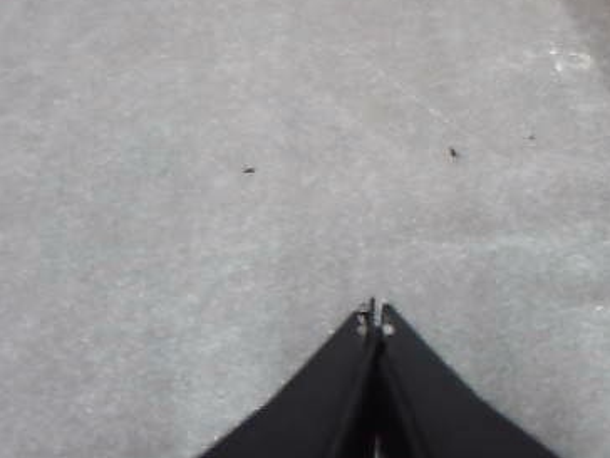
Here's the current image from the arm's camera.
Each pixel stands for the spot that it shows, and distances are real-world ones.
The segment joining the spot at column 488, row 176 and the spot at column 238, row 348 has a length of 10 cm.
In camera coordinates, the spot at column 248, row 348 has a depth of 22 cm.
The estimated depth of the spot at column 238, row 348 from the camera is 22 cm.
The depth of the spot at column 594, row 309 is 21 cm.
The spot at column 488, row 176 appears at a camera distance of 25 cm.
Looking at the spot at column 471, row 71 and the spot at column 471, row 421, the one further back is the spot at column 471, row 71.
Judging by eye, the spot at column 570, row 42 is 29 cm from the camera.
